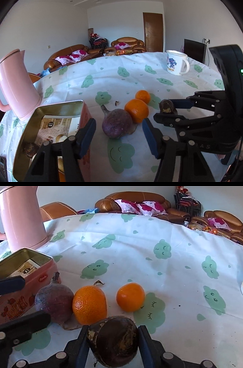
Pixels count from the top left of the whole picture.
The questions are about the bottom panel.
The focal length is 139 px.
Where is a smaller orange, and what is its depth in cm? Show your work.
Location: (130, 297)
Edge pixels: (119, 306), (142, 288)
Size in pixels = sqrt((142 - 119)^2 + (306 - 288)^2) = 29 px
Physical size: about 3.6 cm
Depth = focal length * physical size / size in pixels = 139 * 3.6 / 29 = 17.3 cm
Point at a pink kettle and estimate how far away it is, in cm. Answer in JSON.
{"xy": [21, 215], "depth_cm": 27.8}
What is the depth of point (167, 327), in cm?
15.4
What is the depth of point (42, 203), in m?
1.757
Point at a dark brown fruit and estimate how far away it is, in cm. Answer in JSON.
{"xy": [114, 342], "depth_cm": 9.4}
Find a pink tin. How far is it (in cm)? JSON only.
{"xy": [17, 303], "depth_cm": 16.3}
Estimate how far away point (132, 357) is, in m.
0.101
